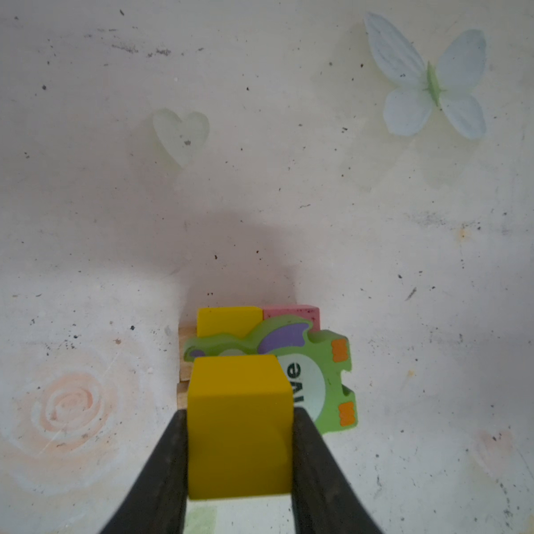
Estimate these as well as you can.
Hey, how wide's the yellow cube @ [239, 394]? 0.029 m
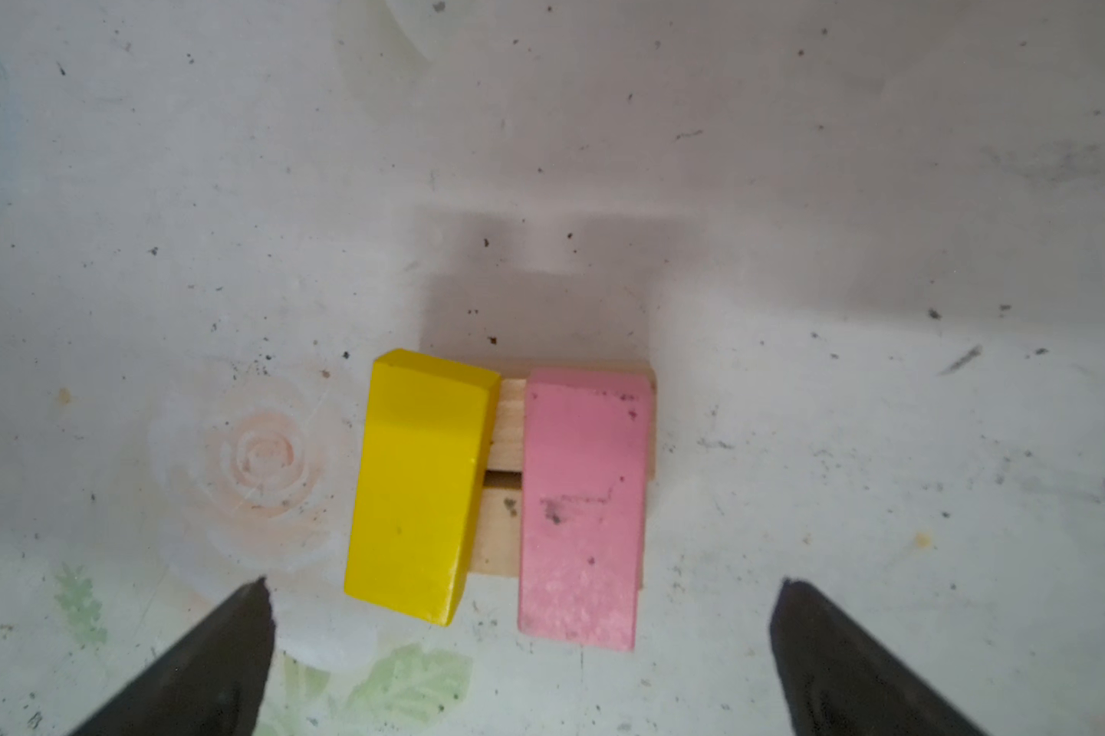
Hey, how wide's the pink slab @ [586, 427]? 0.028 m
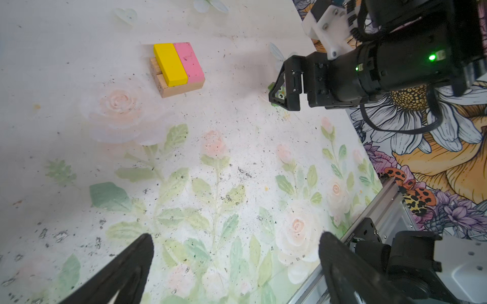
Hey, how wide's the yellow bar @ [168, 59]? 0.033 m
